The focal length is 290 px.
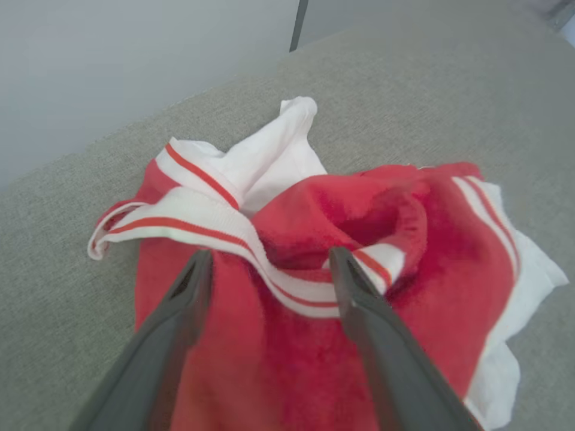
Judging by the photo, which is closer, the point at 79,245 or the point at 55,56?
the point at 79,245

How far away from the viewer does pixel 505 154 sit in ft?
0.902

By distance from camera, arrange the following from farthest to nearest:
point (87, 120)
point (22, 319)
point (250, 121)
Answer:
point (87, 120)
point (250, 121)
point (22, 319)

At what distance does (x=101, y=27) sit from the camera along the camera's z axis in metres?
0.275

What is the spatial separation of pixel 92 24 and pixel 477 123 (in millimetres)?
386

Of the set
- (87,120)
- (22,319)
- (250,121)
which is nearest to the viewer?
(22,319)

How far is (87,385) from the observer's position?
0.145m

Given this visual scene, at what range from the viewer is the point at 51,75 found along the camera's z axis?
28.2 cm

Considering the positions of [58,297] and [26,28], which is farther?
[26,28]

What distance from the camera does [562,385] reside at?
19.4 cm

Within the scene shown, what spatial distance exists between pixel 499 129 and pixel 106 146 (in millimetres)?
349

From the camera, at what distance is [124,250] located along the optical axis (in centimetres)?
17.8

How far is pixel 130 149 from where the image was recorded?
0.676 feet

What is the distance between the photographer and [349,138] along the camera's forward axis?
9.59 inches

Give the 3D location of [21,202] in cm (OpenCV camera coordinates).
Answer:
(-17.4, -0.8, 18.2)

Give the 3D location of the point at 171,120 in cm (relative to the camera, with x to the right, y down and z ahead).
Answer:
(-8.9, -7.3, 22.0)

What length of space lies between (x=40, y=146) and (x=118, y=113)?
10.1 cm

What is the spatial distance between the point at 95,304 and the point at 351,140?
0.212m

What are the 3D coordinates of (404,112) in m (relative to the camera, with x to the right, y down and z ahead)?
(0.106, -0.094, 0.269)

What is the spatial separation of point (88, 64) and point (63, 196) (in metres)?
0.197

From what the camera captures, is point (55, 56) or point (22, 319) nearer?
point (22, 319)

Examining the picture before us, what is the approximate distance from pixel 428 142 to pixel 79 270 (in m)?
0.280

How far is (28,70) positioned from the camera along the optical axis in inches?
10.46
